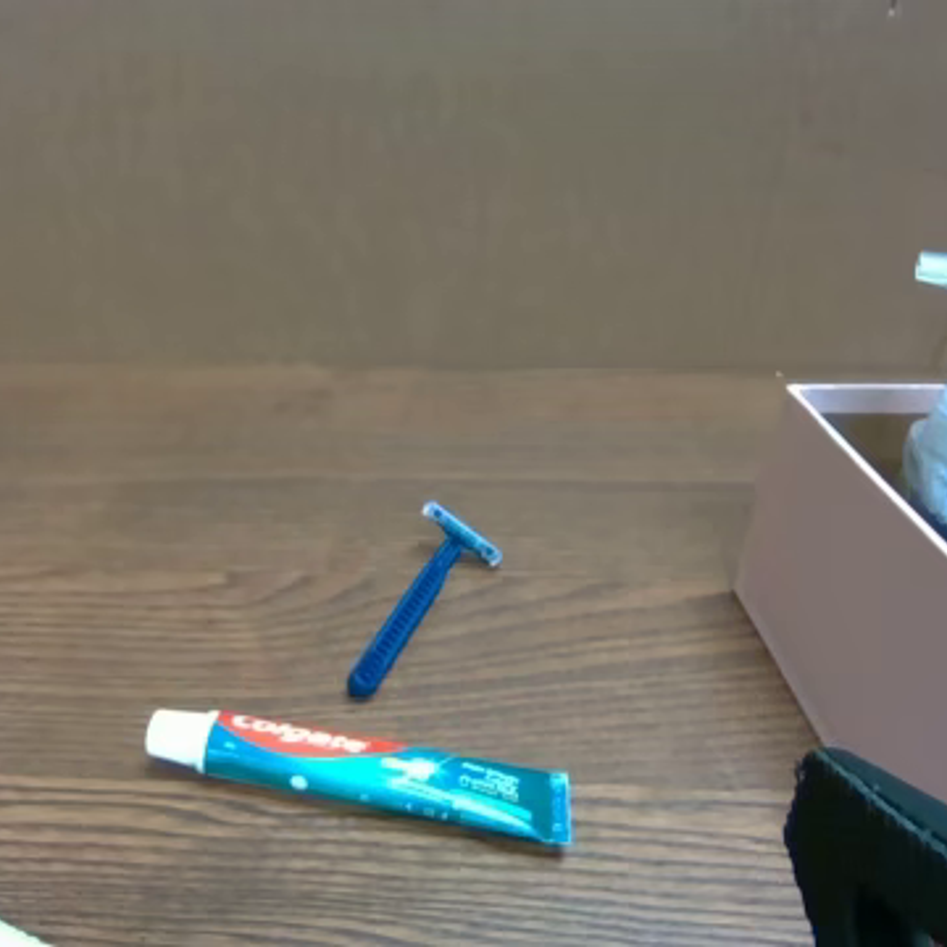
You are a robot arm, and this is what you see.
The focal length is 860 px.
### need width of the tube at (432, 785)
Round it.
about 0.02 m

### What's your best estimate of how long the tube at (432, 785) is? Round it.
about 0.14 m

